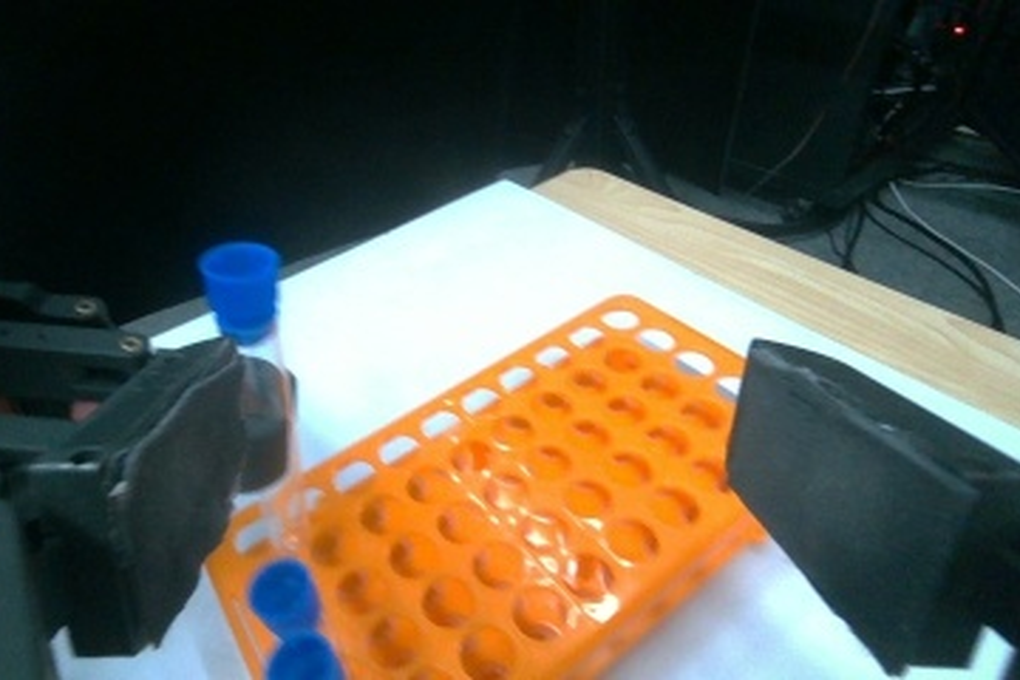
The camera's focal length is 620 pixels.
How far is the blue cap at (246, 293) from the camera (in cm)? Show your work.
True size ≈ 1.4 cm
Opposite edges: (208, 293), (276, 293)
Apparent size = 276 − 208 = 68 px
Distance from the camera = focal length × true size / apparent size = 620 × 1.4 / 68 = 12.8 cm
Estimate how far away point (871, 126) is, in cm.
137.4
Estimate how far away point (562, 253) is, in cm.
44.9
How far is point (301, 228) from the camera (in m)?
1.170
